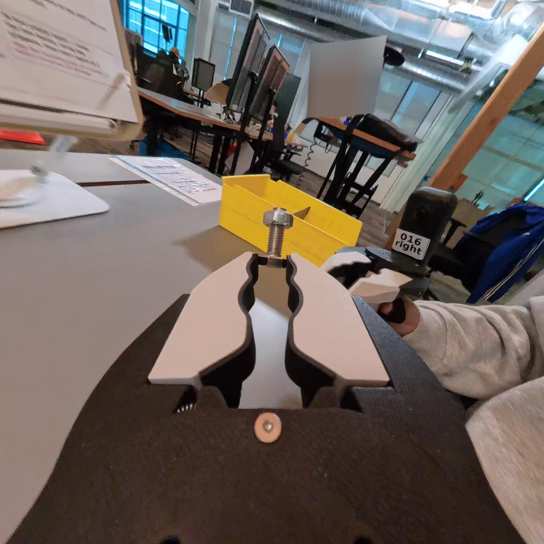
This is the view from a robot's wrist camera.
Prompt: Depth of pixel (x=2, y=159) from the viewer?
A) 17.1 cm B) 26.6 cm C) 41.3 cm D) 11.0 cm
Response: C

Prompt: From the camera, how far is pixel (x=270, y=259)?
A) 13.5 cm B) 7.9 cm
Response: A

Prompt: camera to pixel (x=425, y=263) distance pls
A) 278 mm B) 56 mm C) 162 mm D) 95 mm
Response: A

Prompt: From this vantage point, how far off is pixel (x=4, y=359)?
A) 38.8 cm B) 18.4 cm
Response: B

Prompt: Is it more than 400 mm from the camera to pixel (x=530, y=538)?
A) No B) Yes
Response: A

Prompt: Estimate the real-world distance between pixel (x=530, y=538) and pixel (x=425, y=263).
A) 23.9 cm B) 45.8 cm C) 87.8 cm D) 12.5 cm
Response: A

